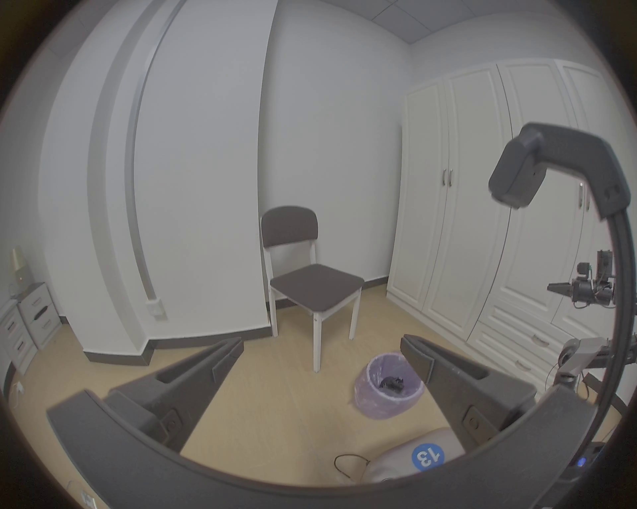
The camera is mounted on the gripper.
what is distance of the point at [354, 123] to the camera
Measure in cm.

The point at [354, 123] appears at a camera distance of 110.4 cm.

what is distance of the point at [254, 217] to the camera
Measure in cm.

The point at [254, 217] appears at a camera distance of 80.1 cm.

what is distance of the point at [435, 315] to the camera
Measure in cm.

The point at [435, 315] appears at a camera distance of 102.2 cm.

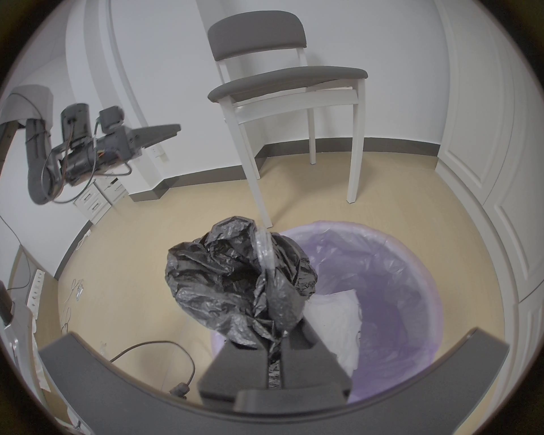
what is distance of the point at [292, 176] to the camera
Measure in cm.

The point at [292, 176] appears at a camera distance of 73.9 cm.

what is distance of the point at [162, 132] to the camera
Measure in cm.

The point at [162, 132] appears at a camera distance of 14.9 cm.

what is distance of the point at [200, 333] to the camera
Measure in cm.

The point at [200, 333] appears at a camera distance of 31.3 cm.

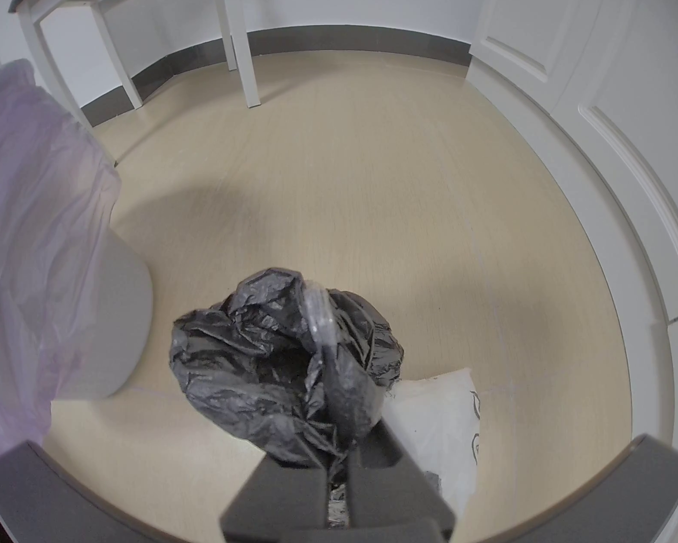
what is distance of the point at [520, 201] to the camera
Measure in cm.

The point at [520, 201] appears at a camera distance of 26.8 cm.

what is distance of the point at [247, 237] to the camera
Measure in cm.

The point at [247, 237] appears at a camera distance of 23.0 cm.

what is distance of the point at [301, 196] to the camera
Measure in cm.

The point at [301, 196] appears at a camera distance of 25.5 cm.

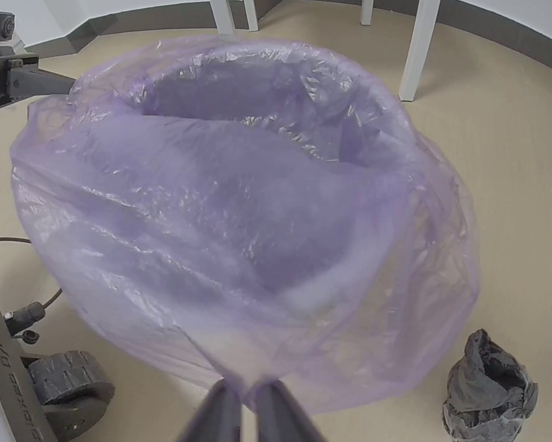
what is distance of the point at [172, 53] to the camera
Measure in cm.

The point at [172, 53] appears at a camera distance of 17.7 cm.

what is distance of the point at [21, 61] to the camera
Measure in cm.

The point at [21, 61] appears at a camera distance of 17.1 cm.

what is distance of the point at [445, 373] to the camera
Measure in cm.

The point at [445, 373] appears at a camera distance of 28.0 cm.

